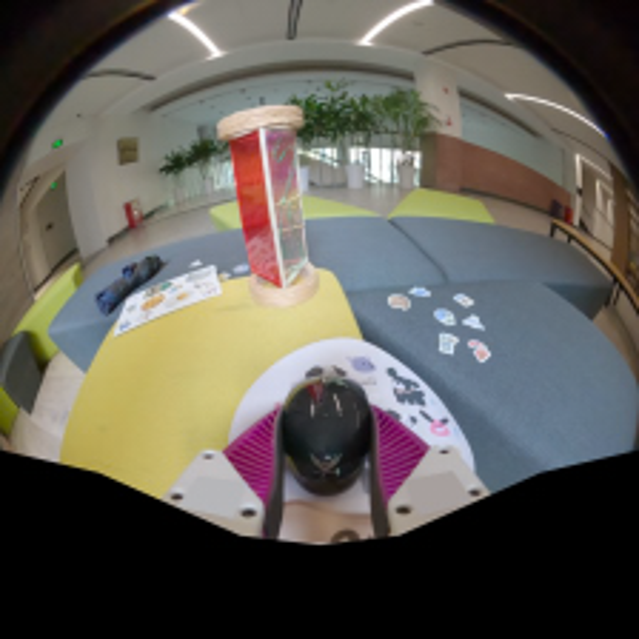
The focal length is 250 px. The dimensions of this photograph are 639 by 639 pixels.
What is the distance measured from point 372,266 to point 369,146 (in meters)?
4.76

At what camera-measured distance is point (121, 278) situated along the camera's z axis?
0.51 metres

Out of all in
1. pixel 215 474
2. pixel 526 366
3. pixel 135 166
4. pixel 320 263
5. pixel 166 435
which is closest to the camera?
pixel 215 474

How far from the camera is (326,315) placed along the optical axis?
32.0 cm

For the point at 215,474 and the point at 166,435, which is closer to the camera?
the point at 215,474

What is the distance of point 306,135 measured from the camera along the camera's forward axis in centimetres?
307.2

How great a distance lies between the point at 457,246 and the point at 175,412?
0.74 metres

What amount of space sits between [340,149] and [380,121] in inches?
40.62

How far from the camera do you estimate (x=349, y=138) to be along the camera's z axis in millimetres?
3770

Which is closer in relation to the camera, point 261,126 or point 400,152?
point 261,126

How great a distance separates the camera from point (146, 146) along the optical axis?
3.71 m

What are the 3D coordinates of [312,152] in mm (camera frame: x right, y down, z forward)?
(-142, -3105, 3912)

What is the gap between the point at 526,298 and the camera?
39.6cm

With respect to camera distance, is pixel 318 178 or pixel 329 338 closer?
pixel 329 338

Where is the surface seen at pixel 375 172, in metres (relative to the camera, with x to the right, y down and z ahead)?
(1.098, -2.914, 4.275)

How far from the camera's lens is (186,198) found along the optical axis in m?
5.19

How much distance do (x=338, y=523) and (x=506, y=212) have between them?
4.76 metres

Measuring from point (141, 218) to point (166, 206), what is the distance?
113.1 cm

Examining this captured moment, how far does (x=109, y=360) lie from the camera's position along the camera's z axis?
0.27m

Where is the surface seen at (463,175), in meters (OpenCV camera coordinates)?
(3.043, -3.041, 3.959)

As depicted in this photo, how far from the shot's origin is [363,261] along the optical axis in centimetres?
55.3

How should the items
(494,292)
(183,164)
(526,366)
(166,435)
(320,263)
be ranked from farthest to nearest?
1. (183,164)
2. (320,263)
3. (494,292)
4. (526,366)
5. (166,435)

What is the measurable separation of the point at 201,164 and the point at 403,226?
6.25 m
